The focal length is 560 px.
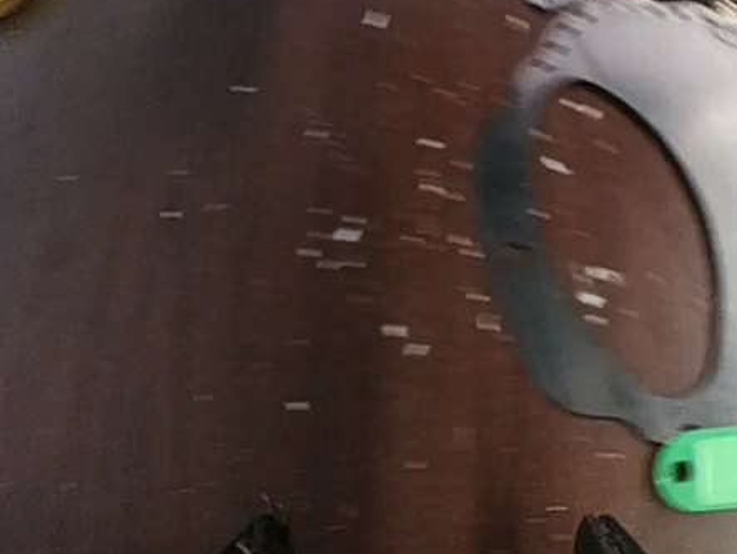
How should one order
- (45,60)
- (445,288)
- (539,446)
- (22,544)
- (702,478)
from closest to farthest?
(702,478), (539,446), (445,288), (22,544), (45,60)

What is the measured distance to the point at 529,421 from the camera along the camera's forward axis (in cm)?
14.5

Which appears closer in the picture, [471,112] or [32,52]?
[471,112]

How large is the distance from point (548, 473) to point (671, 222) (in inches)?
3.14

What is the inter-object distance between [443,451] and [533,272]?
0.06m

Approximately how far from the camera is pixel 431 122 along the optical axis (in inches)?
7.35

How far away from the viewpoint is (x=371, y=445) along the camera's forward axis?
0.526 ft

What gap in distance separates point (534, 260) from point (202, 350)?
0.389ft

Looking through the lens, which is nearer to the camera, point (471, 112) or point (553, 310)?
point (553, 310)

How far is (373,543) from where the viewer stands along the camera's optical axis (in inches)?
5.94

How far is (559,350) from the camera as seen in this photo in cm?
14.7

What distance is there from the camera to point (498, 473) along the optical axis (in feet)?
0.47

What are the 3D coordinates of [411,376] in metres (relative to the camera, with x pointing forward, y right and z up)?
(0.162, 0.012, -0.029)

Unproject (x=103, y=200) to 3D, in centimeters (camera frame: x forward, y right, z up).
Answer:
(24.6, -12.7, 3.5)

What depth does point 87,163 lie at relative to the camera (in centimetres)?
26.2

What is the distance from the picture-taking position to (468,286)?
0.16m

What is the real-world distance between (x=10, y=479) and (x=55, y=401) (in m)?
0.05

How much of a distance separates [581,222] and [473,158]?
0.137 feet

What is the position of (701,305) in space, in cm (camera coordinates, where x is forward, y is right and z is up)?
(13.5, 9.1, -0.8)

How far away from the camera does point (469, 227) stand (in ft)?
0.56

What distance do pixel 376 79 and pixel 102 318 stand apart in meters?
0.15

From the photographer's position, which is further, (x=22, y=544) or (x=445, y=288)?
(x=22, y=544)

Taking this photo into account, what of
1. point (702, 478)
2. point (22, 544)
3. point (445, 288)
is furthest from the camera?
point (22, 544)
